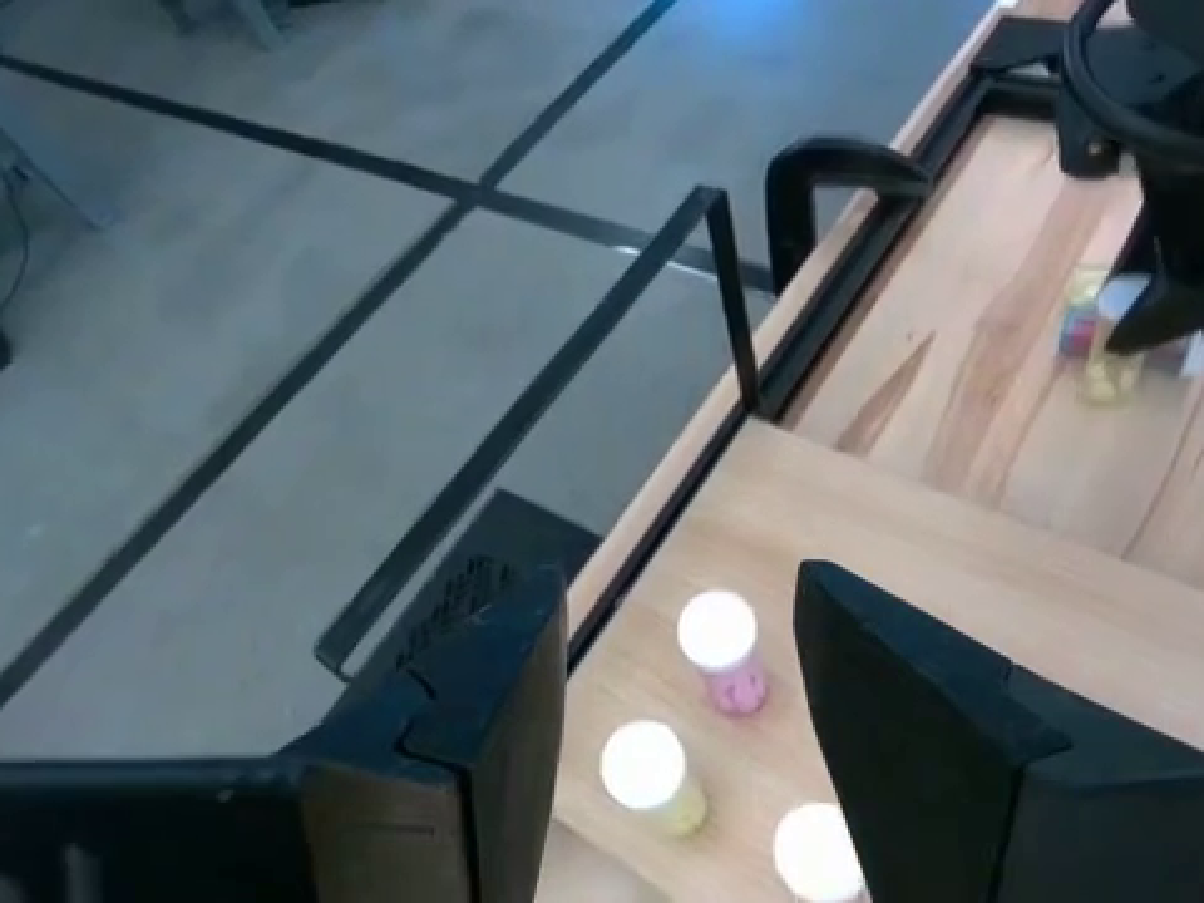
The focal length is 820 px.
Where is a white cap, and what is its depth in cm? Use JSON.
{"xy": [643, 753], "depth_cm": 25.2}
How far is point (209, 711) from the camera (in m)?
1.436
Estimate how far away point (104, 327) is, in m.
2.189
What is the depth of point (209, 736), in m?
1.407
